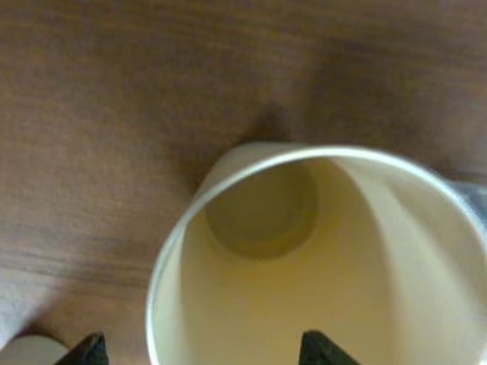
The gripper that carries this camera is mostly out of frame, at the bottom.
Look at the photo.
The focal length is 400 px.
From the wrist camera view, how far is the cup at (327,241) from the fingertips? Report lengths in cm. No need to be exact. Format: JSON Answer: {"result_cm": 14}
